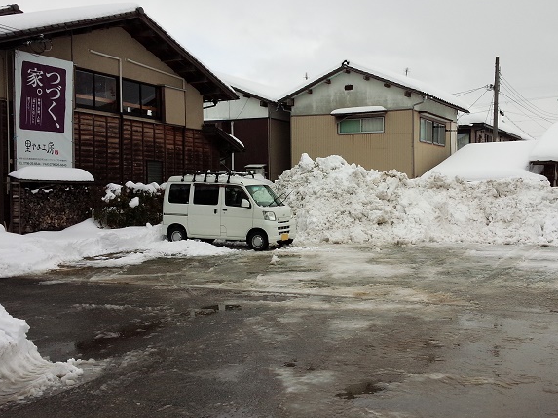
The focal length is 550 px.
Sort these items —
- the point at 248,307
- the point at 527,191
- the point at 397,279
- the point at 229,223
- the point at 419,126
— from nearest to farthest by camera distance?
the point at 248,307, the point at 397,279, the point at 229,223, the point at 527,191, the point at 419,126

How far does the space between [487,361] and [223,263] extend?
8.29m

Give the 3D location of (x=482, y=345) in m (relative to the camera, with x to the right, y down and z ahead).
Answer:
(2.29, 1.53, 6.02)

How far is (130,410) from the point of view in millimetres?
4525

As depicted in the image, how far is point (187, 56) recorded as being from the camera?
2127 centimetres

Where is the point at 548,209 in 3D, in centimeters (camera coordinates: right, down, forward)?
(902, 3, 1770)

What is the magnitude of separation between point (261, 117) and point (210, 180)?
43.1ft

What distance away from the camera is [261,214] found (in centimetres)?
1524

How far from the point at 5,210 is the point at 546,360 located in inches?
598

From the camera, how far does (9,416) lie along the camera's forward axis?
14.9 ft

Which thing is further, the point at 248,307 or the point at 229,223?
the point at 229,223

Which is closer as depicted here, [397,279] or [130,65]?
[397,279]

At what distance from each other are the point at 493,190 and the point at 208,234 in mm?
10477

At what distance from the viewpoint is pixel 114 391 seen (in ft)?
16.4

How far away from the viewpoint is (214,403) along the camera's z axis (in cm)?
459

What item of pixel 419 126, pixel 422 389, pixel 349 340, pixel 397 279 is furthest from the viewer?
pixel 419 126

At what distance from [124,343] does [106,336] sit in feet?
1.42

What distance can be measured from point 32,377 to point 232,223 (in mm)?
10401

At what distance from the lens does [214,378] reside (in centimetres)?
521

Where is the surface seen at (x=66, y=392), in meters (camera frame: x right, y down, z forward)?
(-1.85, 1.61, 5.04)

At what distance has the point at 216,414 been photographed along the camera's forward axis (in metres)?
4.36

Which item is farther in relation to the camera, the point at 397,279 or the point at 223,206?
the point at 223,206

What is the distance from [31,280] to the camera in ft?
38.1
